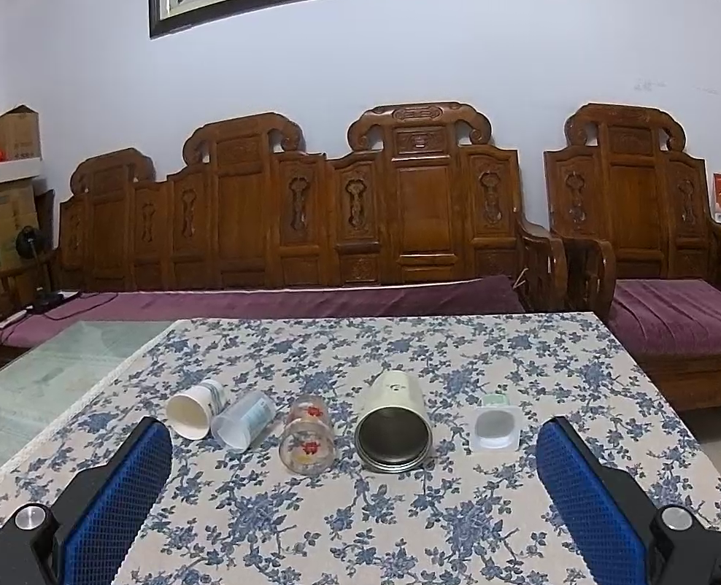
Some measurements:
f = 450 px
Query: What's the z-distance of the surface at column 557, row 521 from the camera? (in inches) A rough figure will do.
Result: 15 in
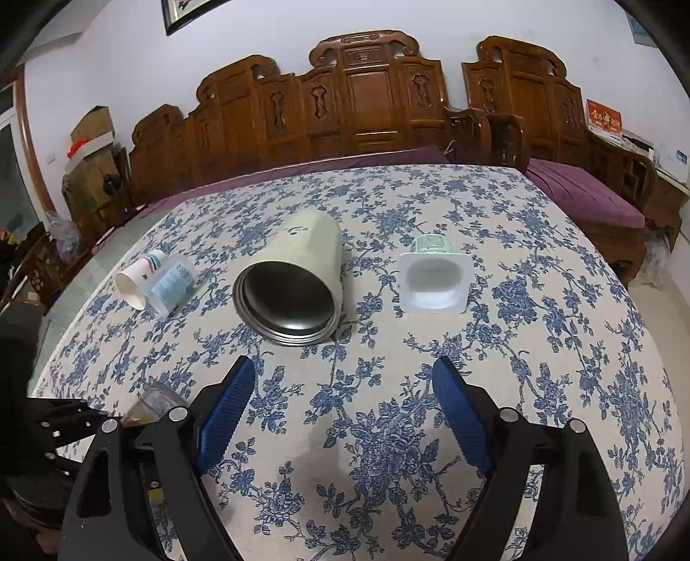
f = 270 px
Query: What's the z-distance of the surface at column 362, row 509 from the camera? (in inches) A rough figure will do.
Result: 5 in
